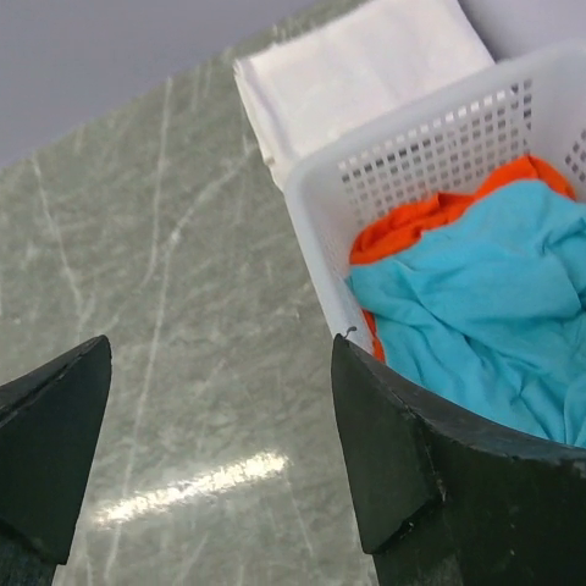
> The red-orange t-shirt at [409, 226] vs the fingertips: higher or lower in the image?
higher
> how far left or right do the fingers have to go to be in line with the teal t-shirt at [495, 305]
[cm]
right: 18.7cm
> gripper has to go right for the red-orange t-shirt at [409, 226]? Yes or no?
yes
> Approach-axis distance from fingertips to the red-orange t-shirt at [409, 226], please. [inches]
approximately 9.3in
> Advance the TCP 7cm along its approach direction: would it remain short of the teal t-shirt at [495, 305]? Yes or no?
yes
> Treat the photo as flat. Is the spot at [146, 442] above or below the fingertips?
below
